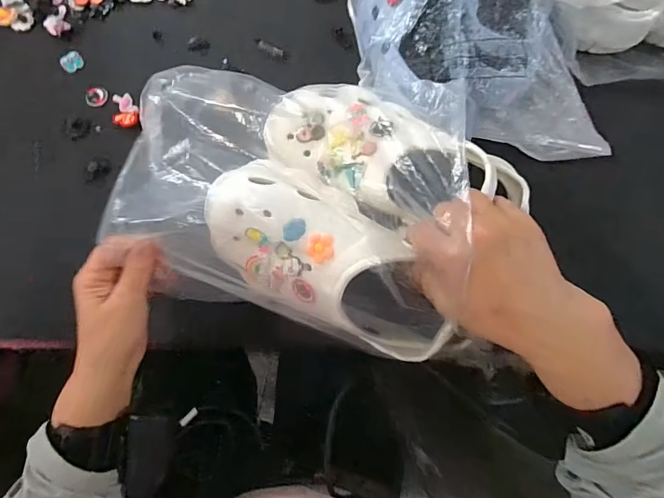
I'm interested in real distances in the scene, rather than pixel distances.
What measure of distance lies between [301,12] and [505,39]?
26.8 cm

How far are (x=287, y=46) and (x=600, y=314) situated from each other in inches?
17.97

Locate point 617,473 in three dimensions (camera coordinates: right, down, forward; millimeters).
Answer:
(176, 138, 293)

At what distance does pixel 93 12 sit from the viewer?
51.3 centimetres

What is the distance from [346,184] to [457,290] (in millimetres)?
140

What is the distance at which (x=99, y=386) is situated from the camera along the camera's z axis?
325 mm

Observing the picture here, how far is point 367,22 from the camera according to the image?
1.608 ft

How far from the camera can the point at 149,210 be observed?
32.3 cm

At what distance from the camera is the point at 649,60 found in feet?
1.852

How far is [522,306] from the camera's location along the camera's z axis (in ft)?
0.954

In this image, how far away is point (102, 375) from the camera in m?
0.326

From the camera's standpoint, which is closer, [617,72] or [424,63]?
[424,63]

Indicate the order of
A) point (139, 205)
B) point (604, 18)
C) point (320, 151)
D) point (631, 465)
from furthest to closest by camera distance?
point (604, 18), point (320, 151), point (139, 205), point (631, 465)

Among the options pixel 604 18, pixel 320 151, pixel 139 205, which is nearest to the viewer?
pixel 139 205

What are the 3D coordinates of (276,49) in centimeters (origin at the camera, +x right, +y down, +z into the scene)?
(-7.4, -26.2, 52.1)

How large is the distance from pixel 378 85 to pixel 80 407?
414 mm

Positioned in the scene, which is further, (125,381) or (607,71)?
(607,71)

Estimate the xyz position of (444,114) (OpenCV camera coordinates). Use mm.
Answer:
(98, -121, 373)

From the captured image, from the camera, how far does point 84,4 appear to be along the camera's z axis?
0.512m

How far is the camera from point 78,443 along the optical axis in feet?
1.055

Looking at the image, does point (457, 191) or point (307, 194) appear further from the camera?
point (307, 194)

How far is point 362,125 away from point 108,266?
255mm

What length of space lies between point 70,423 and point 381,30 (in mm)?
479
